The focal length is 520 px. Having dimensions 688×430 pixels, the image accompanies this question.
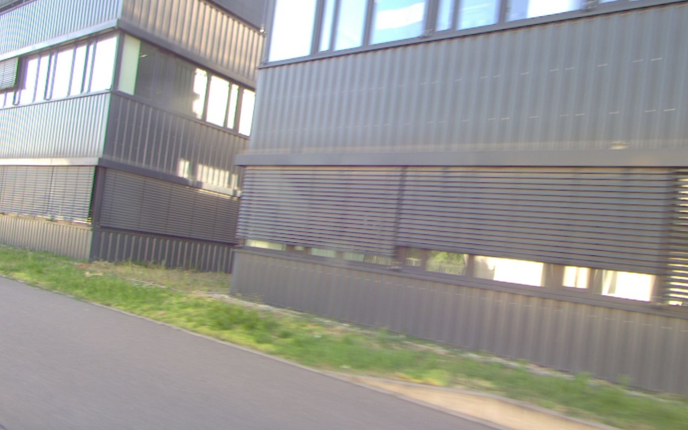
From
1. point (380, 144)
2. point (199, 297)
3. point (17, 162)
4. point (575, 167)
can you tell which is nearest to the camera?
point (575, 167)

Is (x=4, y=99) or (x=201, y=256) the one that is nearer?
(x=201, y=256)

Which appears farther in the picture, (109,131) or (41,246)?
(41,246)

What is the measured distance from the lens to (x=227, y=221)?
57.7 ft

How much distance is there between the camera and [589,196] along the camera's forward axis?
6.12 m

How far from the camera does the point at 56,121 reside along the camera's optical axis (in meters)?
16.7

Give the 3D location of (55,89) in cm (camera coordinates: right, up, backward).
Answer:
(-889, 370, -1754)

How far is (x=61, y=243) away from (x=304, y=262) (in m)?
9.62

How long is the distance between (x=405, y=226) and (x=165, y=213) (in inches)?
400

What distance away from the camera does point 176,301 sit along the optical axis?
9544 millimetres

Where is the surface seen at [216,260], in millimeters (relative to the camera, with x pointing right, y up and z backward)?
(-4128, -1458, -17395)

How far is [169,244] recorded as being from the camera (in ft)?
53.0

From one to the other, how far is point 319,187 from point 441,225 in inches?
102

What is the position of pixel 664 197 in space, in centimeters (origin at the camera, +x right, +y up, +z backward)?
(365, 20, -559)

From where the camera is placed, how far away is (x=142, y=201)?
15.4 meters

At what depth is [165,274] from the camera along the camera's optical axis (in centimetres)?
1322

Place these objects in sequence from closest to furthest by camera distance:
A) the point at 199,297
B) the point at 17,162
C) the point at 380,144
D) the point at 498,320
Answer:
1. the point at 498,320
2. the point at 380,144
3. the point at 199,297
4. the point at 17,162

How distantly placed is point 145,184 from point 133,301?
6644 millimetres

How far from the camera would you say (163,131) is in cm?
1591

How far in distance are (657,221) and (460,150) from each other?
2.86 meters

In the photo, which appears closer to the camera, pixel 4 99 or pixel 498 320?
pixel 498 320

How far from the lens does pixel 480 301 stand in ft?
23.0

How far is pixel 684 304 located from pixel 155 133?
14.2 m
